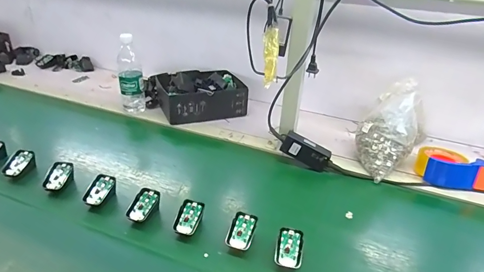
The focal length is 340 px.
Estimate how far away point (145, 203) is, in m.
0.652
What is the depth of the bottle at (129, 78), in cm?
98.9
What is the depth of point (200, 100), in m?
1.017
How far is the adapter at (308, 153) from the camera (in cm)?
82.3
